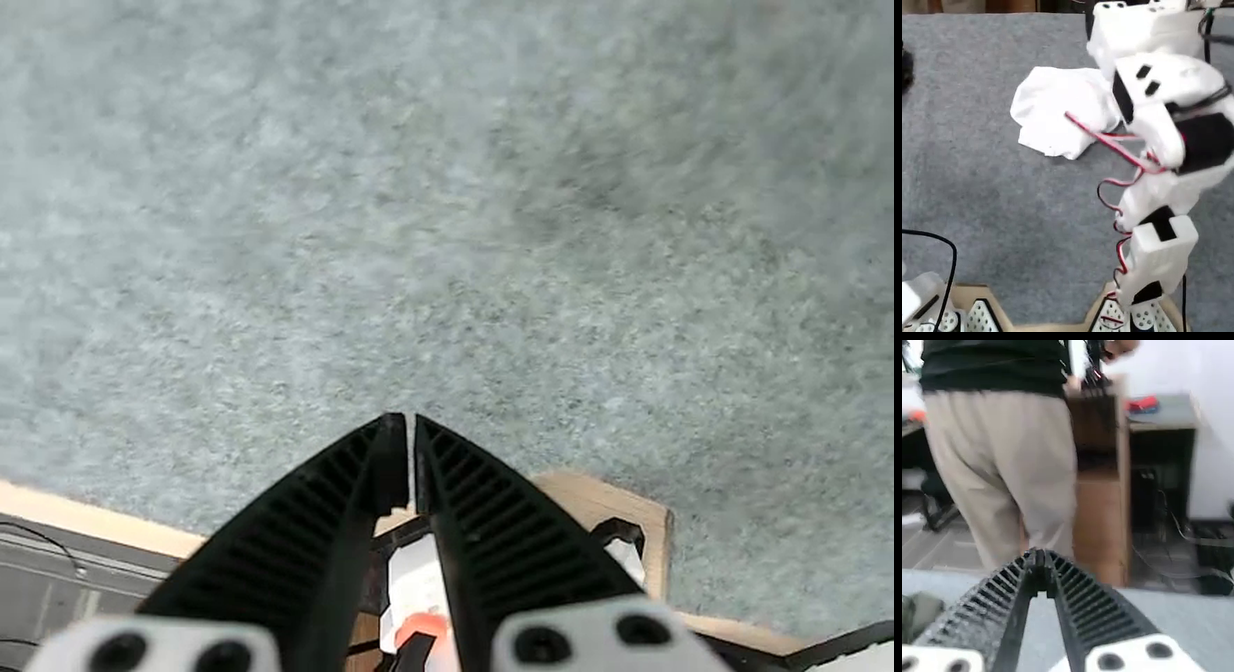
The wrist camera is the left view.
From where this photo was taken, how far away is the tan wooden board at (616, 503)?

24.1 cm

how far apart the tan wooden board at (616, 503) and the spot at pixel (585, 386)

6.0 cm

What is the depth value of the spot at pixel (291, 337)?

19.5 cm

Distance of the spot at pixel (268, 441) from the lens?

21.7 cm

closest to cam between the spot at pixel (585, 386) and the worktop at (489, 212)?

the worktop at (489, 212)

